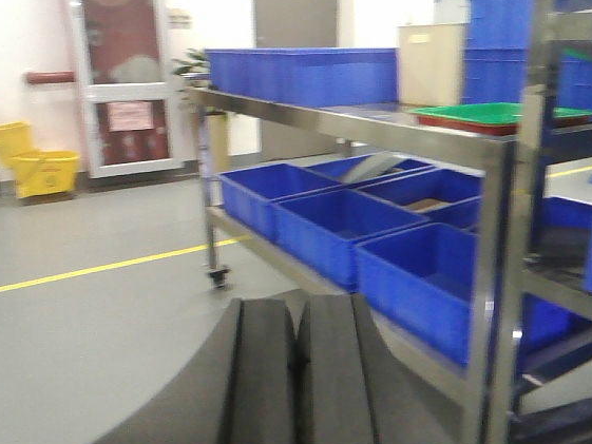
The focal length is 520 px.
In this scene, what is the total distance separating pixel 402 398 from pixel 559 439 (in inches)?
47.58

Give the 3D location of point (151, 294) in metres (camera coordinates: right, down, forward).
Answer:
(-0.630, 0.319, 2.311)

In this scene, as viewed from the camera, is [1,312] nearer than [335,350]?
No

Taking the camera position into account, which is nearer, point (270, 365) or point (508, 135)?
point (270, 365)

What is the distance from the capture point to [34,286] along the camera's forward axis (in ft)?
7.98

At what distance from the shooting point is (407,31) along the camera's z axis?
149.4cm

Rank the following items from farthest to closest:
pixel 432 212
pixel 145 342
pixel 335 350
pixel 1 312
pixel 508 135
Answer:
1. pixel 1 312
2. pixel 145 342
3. pixel 432 212
4. pixel 508 135
5. pixel 335 350

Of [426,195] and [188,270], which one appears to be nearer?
[426,195]

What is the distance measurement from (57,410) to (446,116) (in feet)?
4.61

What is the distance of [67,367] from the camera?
182.0 cm

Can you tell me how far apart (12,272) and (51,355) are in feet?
2.96

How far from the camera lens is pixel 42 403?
1646 mm

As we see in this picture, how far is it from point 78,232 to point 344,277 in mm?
2159

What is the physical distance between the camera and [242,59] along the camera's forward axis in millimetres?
1751

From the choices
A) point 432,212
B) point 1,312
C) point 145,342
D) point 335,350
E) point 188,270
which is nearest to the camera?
point 335,350

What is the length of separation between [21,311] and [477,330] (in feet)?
6.25

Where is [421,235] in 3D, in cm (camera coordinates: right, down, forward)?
(36.3, 3.9, 150.5)

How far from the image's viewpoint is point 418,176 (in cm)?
200.5

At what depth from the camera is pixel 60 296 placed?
2312 millimetres

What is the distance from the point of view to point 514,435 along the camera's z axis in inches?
40.36

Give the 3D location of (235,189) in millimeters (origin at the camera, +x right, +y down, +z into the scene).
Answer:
(-228, -126, 2005)

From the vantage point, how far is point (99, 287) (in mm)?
2394

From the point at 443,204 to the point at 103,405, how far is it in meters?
1.37
